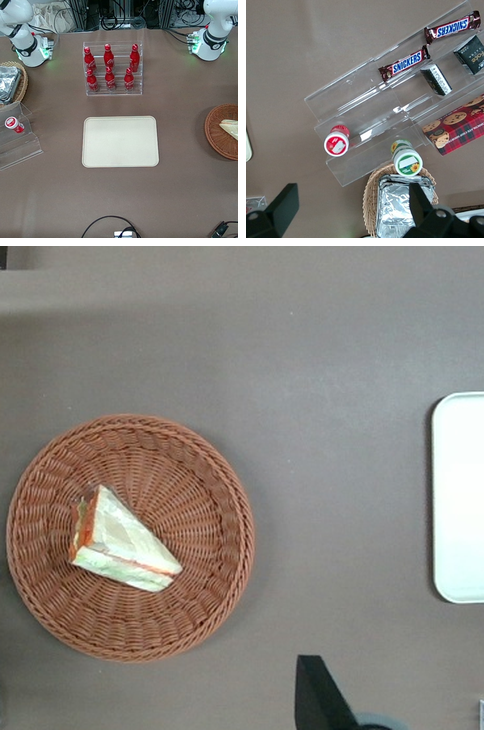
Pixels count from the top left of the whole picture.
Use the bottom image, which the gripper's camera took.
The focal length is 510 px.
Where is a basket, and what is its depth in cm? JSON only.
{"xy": [46, 579], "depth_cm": 62.9}
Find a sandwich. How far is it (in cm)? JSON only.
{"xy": [118, 543], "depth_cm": 54.6}
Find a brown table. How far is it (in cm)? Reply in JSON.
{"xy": [328, 322], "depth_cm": 63.1}
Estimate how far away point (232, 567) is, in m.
0.610
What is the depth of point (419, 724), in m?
0.659
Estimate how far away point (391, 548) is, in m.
0.646
